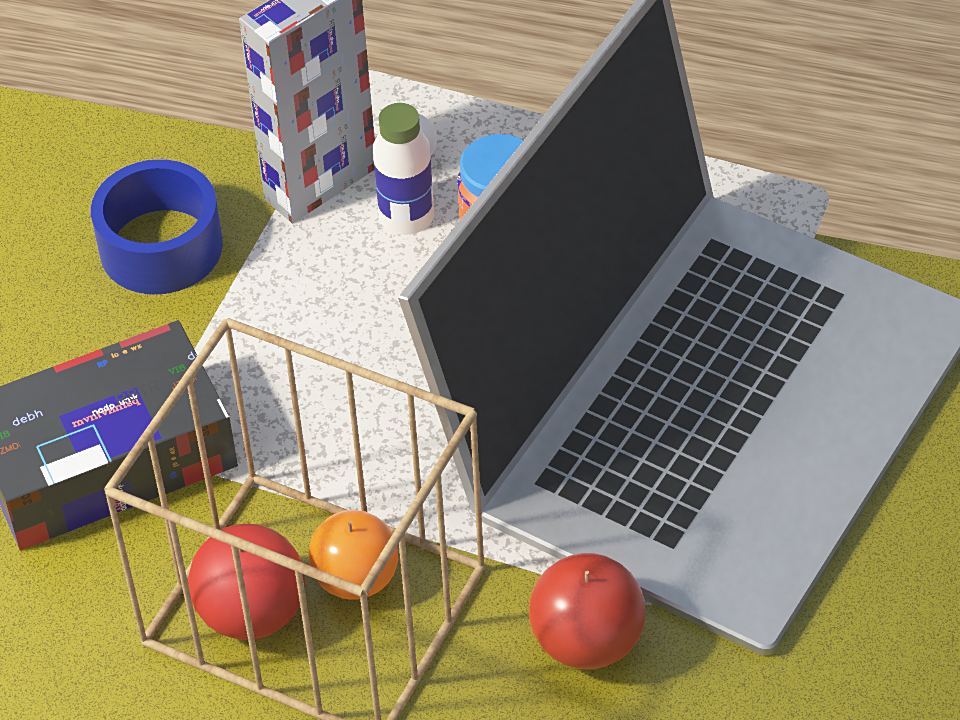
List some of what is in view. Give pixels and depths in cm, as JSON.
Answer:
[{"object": "laptop", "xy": [669, 355], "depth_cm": 194.5}]

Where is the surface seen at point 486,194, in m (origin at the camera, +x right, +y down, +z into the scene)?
(0.004, -0.110, 1.776)

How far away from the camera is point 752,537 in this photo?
72.58 inches

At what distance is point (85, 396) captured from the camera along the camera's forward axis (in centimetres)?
187.9

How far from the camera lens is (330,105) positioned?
6.551 feet

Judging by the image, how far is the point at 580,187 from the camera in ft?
6.14

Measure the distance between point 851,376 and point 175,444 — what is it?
0.49 m

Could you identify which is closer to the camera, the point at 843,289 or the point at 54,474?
the point at 54,474

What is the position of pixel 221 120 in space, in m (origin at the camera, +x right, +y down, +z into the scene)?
(-0.298, -0.276, 3.078)

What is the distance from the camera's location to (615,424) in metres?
1.91

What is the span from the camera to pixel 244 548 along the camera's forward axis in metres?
1.65

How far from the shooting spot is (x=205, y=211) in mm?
2001

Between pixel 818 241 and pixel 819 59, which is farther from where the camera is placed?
pixel 819 59

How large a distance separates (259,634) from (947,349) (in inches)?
21.47

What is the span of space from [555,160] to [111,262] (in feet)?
1.23

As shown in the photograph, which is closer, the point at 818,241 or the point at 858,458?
the point at 858,458

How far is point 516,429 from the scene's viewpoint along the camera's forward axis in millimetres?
1876

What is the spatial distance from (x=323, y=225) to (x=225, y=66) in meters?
1.12
